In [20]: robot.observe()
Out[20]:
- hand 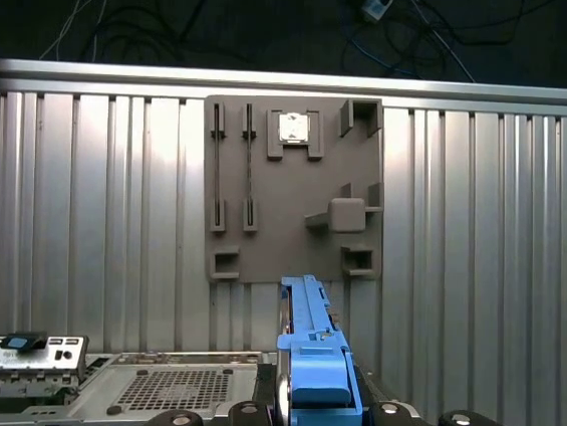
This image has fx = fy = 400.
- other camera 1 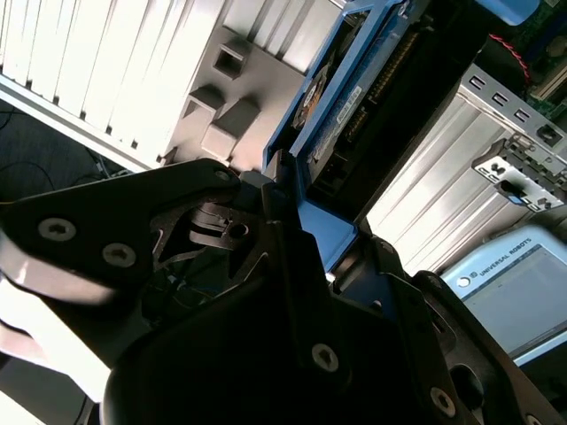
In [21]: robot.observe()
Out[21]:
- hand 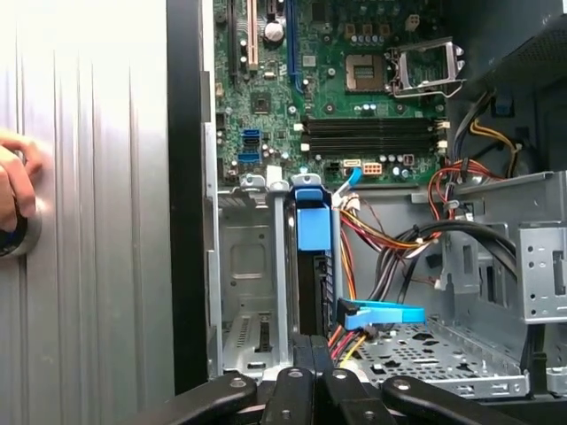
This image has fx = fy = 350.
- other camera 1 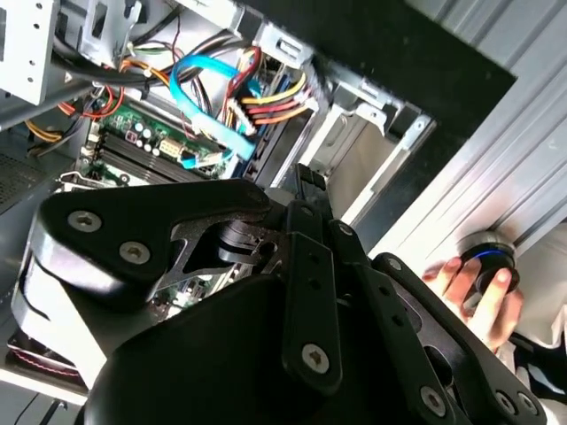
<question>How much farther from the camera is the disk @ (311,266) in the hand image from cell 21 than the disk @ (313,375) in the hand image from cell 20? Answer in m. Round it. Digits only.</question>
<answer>0.12</answer>
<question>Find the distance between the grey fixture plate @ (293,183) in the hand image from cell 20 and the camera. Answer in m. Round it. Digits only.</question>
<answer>0.47</answer>
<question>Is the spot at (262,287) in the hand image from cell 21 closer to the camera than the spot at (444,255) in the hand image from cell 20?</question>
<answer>yes</answer>
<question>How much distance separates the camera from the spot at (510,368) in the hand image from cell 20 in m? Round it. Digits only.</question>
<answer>0.48</answer>
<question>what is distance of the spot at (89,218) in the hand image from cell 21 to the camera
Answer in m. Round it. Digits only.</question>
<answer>0.38</answer>
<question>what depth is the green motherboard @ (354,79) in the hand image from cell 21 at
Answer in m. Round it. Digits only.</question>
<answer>0.37</answer>
